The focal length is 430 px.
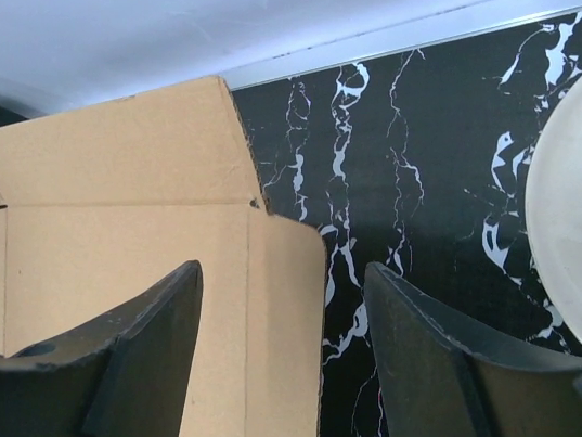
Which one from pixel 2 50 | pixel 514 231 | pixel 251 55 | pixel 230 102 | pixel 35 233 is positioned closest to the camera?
pixel 230 102

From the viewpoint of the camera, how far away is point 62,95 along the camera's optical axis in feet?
1.607

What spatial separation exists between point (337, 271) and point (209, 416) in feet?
0.391

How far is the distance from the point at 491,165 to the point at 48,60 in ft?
1.357

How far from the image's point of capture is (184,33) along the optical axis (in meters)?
0.351

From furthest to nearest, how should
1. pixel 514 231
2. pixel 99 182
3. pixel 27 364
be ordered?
pixel 99 182
pixel 514 231
pixel 27 364

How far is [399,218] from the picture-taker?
26.6 cm

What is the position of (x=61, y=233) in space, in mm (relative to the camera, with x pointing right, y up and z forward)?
(-157, -10, 287)

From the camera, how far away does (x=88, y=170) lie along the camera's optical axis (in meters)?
0.253

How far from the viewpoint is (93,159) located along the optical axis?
0.807 ft

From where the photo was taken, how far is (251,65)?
0.369m

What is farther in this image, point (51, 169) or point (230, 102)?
point (51, 169)

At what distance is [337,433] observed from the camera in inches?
10.03

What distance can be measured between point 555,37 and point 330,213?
16.9 centimetres

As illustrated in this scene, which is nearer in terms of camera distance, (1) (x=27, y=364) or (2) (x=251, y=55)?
(1) (x=27, y=364)

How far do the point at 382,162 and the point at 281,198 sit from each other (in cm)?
8.0

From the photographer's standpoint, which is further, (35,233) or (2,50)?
(2,50)

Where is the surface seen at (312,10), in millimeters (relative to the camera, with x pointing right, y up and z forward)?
(16, 154, 311)

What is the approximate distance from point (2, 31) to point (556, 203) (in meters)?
0.451

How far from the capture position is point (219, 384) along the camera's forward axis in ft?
0.669

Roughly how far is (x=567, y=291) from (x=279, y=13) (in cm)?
26.3

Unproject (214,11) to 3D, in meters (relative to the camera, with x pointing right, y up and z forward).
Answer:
(-0.059, 0.159, 0.322)

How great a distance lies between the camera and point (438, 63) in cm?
27.8
